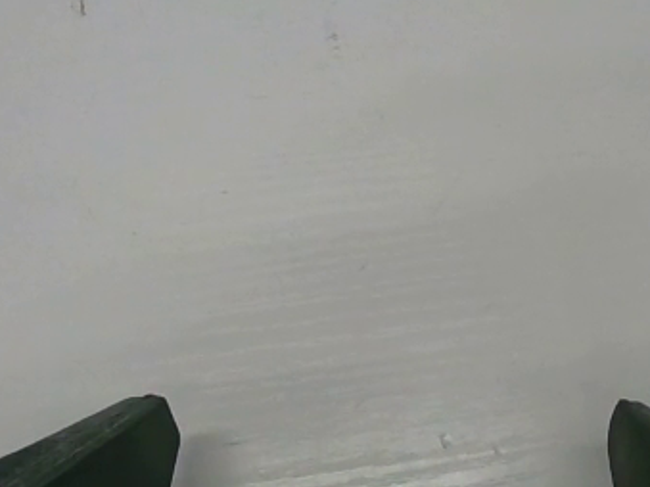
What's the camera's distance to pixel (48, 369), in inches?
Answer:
about 7.2 in
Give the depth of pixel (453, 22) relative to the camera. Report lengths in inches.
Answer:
about 8.5 in
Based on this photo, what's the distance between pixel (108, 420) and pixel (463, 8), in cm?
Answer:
about 15.2 cm
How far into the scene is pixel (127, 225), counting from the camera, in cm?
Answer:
about 19.7 cm
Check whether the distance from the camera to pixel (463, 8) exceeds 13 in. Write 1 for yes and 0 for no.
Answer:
0
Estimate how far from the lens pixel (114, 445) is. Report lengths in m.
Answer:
about 0.124 m
